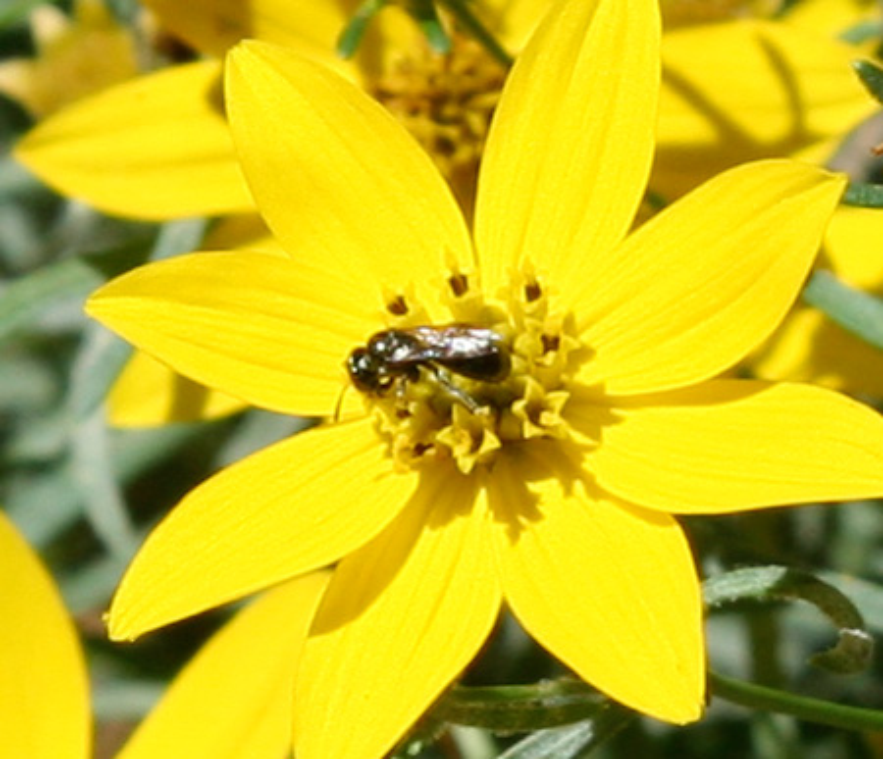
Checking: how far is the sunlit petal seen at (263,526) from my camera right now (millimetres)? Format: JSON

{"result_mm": 150}

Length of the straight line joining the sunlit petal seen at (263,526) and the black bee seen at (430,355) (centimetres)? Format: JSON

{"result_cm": 1.3}

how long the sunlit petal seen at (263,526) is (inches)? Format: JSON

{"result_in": 0.6}

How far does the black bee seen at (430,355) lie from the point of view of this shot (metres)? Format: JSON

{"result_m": 0.157}

